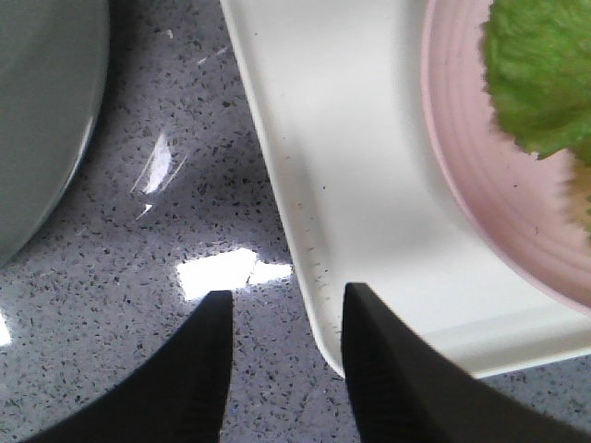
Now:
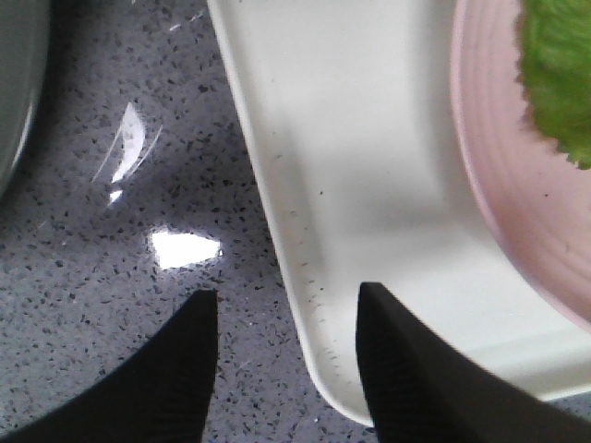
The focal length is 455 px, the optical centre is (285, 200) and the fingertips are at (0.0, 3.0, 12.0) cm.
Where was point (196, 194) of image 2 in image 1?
[220, 191]
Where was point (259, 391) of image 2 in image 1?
[274, 364]
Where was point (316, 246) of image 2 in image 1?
[321, 233]
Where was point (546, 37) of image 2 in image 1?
[505, 54]
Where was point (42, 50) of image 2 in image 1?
[102, 78]
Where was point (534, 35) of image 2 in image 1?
[495, 53]
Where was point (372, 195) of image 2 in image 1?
[367, 189]
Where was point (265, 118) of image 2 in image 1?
[276, 126]
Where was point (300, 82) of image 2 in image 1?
[305, 96]
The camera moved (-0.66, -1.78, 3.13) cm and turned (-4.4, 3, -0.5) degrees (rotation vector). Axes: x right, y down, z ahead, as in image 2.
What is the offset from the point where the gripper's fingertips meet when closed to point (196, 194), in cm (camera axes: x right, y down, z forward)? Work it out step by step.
Same point in image 1: (220, 191)
Lens distortion: small
Without the rotation = (220, 191) rotated by (4.4, -3, 0.5) degrees = (195, 155)
Parallax in y = 155 - 194 = -39 px
Pixels from centre = 155 - 200 = -45 px
Depth = (focal length × move down - pixels from centre × move ahead) / parallax = (455 × (-1.78) - (-45) × 3.13) / (-39) = (-809.9 - (-140.85)) / (-39) = -669.05 / (-39) = 17.2 cm
Right of the camera = (x - centre x) × depth / focal length = (196 - 285) × 17.2 / 455 = -3.4 cm
Down from the camera = (y - centre y) × depth / focal length = (194 - 200) × 17.2 / 455 = -0.2 cm
Offset = (right, down, depth) - fingertips = (-3.4, -0.2, 17.2) - (0.0, 3.0, 12.0) = (-3.4, -3.2, 5.2) cm
Between the fingers? no
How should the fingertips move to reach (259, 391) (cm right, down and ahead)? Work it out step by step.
Same point in image 1: (274, 364)
Lens distortion: small
Without the rotation = (274, 364) rotated by (4.4, -3, 0.5) degrees = (249, 326)
Parallax in y = 326 - 391 = -65 px
Pixels from centre = 326 - 200 = 126 px
Depth = (focal length × move down - pixels from centre × move ahead) / parallax = (455 × (-1.78) - 126 × 3.13) / (-65) = (-809.9 - 394.38) / (-65) = -1204.28 / (-65) = 18.5 cm
Right of the camera = (x - centre x) × depth / focal length = (259 - 285) × 18.5 / 455 = -1.1 cm
Down from the camera = (y - centre y) × depth / focal length = (391 - 200) × 18.5 / 455 = 7.8 cm
Offset = (right, down, depth) - fingertips = (-1.1, 7.8, 18.5) - (0.0, 3.0, 12.0) = (-1.1, 4.8, 6.5) cm
Between the fingers? no
